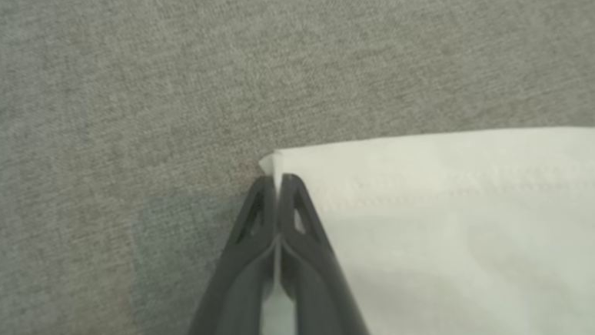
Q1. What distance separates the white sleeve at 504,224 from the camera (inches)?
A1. It's roughly 4.2 inches from the lens.

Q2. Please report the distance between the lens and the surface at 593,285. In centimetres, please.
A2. It's 10.4 centimetres away.

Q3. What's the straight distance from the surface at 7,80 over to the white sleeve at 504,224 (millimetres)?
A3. Estimated: 145 millimetres.

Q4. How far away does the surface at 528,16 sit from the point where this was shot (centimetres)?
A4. Close to 12.6 centimetres.

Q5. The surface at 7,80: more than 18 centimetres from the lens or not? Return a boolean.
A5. False

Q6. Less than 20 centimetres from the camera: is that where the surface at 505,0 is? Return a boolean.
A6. True

